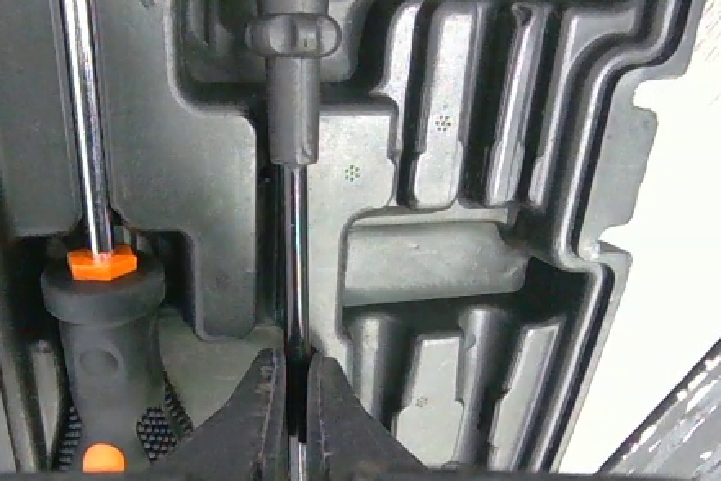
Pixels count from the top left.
tool tip to the tool case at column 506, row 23: 8.7 centimetres
the steel-shafted screwdriver at column 291, row 31 ahead of fingertips along the tool axis: 2.2 centimetres
